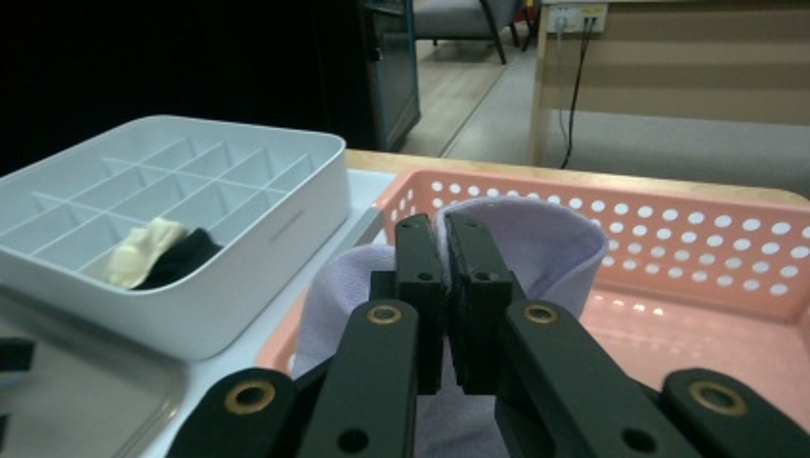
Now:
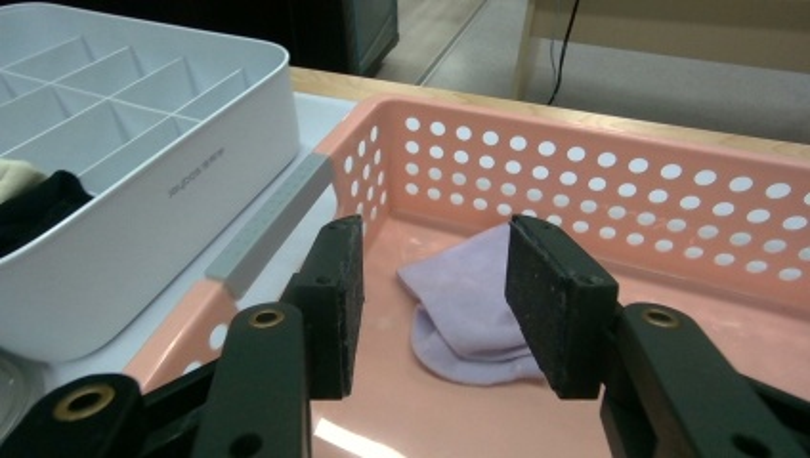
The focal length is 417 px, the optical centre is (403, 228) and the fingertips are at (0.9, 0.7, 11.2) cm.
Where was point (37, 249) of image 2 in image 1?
[194, 277]
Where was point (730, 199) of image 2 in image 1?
[692, 230]
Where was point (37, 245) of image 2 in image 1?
[196, 274]
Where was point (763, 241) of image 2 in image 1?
[726, 261]
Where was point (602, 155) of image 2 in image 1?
[594, 203]
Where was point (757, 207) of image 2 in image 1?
[717, 235]
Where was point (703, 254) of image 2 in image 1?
[684, 273]
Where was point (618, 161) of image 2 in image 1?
[606, 206]
